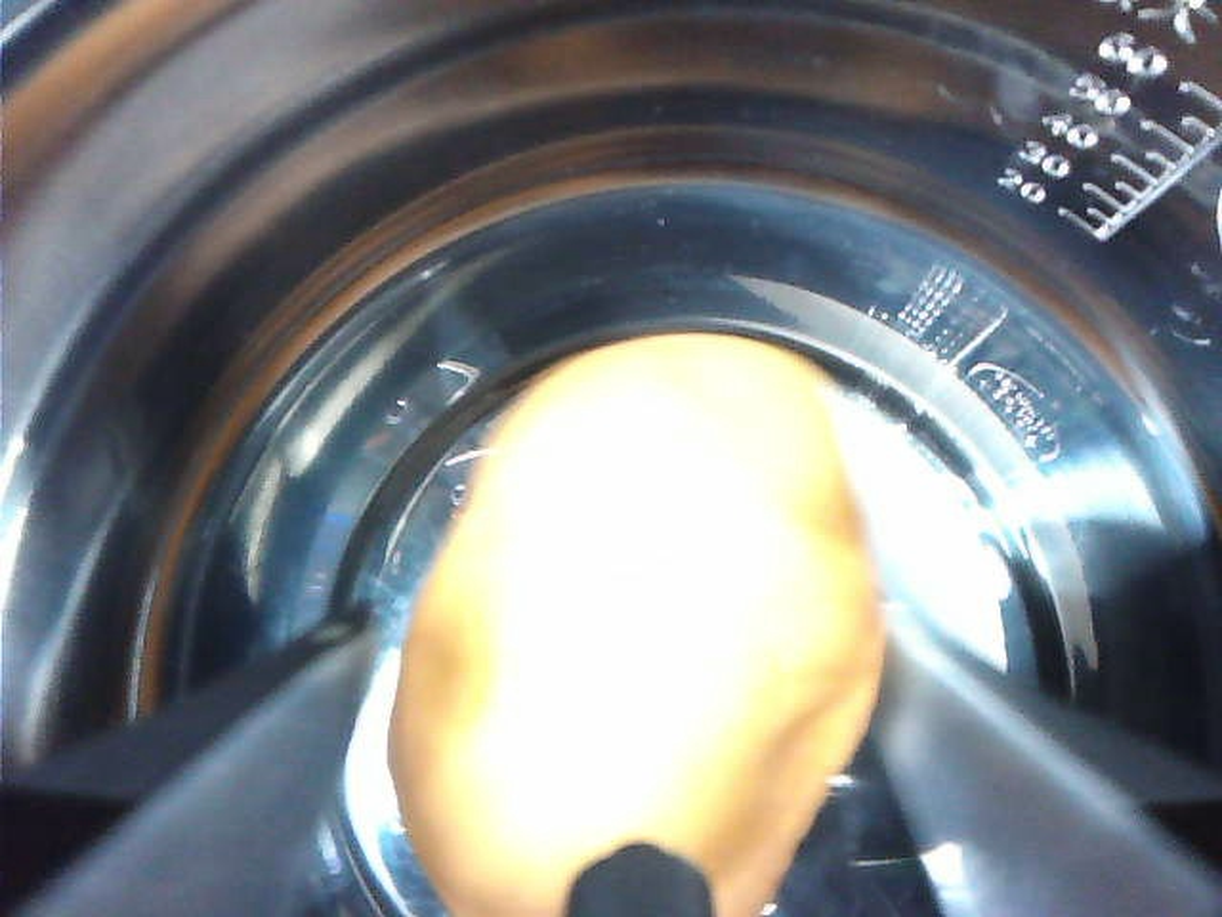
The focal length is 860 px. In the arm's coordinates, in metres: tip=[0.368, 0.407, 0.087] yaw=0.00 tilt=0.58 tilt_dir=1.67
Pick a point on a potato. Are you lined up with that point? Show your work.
Potato: at (640, 612)
Going straight down, the gripper lands at: (625, 622)
Error right in the image ≈ 0.003 m
Error up in the image ≈ 0.000 m
Image right, in the arm's axes = (cos(yaw), sin(yaw)) = (cos(0.00), sin(0.00)) = (1.000, 0.000)
Image up, in the arm's axes = (-sin(yaw), cos(yaw)) = (0.000, 1.000)
Move = error right × image right + error up × image up = 0.003 × (1.000, 0.000) + 0.000 × (0.000, 1.000) = (0.003, 0.000) m
Target = tip + move = (0.368, 0.407) + (0.003, 0.000) = (0.371, 0.407) m
Length of the move = √(0.003² + 0.000²) = 0.003 m
Lined up (within 0.02 m)? 0.003 < 0.02, so yes
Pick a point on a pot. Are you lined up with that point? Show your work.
Pot: at (174, 287)
Going straight down, the gripper lands at: (625, 622)
Error right in the image ≈ -0.067 m
Error up in the image ≈ 0.047 m
Image right, in the arm's axes = (cos(yaw), sin(yaw)) = (cos(0.00), sin(0.00)) = (1.000, 0.000)
Image up, in the arm's axes = (-sin(yaw), cos(yaw)) = (0.000, 1.000)
Move = error right × image right + error up × image up = -0.067 × (1.000, 0.000) + 0.047 × (0.000, 1.000) = (-0.067, 0.047) m
Target = tip + move = (0.368, 0.407) + (-0.067, 0.047) = (0.301, 0.454) m
Length of the move = √((-0.067)² + 0.047²) = 0.082 m
Lined up (within 0.02 m)? 0.082 ≥ 0.02, so no
